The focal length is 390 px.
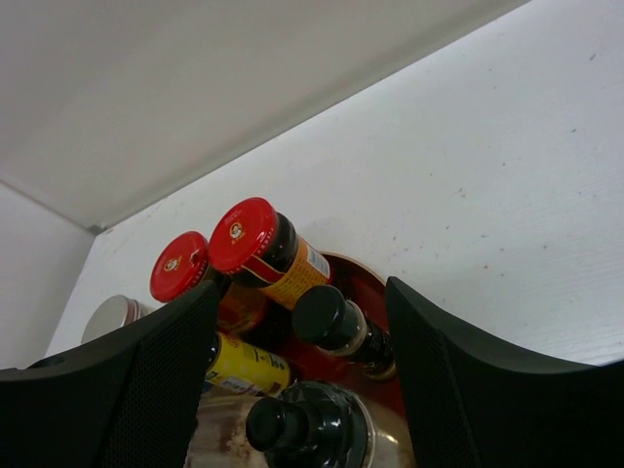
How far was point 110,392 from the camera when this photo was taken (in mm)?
71

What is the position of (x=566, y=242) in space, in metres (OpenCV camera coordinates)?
(0.194, 0.004, 0.290)

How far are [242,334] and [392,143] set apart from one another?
27.6 centimetres

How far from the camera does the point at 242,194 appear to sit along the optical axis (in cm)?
58.8

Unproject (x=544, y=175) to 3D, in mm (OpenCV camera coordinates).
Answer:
(199, -53, 327)

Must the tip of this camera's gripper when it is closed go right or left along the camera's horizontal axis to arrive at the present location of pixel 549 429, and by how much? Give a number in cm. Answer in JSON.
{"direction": "right", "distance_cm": 3.6}

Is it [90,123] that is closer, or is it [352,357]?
[352,357]

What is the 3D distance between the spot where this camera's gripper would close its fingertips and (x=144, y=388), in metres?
0.074

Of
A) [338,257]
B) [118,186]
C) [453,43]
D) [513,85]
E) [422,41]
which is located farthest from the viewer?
[118,186]

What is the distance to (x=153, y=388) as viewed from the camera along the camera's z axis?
0.292 feet

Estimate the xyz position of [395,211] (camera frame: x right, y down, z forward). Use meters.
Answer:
(0.085, -0.028, 0.402)

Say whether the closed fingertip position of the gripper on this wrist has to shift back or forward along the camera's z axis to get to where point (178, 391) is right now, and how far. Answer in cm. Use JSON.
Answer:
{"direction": "back", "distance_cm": 4.4}

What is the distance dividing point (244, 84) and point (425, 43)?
270 mm

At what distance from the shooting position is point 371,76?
1.868ft

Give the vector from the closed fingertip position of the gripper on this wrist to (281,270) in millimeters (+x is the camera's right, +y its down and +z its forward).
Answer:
(-20, 6, 145)

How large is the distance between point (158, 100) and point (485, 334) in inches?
25.38

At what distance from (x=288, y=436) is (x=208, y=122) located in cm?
57.5

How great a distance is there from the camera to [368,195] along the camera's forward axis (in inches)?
17.15

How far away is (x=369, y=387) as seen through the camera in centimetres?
31.7

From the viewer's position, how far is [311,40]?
1.730ft

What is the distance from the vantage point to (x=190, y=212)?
65.6 centimetres

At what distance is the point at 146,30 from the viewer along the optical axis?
51.7cm

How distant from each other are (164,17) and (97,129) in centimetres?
26.3

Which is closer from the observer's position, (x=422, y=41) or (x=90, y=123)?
(x=422, y=41)

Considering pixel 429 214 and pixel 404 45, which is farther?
pixel 404 45

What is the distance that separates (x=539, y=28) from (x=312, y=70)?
0.958 feet

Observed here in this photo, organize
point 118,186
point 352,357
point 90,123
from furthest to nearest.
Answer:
point 118,186 > point 90,123 > point 352,357
